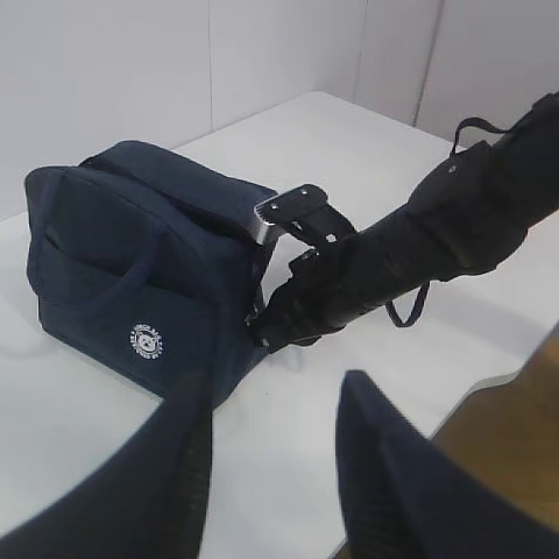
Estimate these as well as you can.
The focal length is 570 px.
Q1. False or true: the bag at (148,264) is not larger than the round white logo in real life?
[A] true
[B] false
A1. [B] false

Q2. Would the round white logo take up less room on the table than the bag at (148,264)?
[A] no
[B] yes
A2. [B] yes

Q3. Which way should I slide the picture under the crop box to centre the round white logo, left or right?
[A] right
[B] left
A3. [A] right

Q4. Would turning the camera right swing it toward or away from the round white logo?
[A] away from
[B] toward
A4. [A] away from

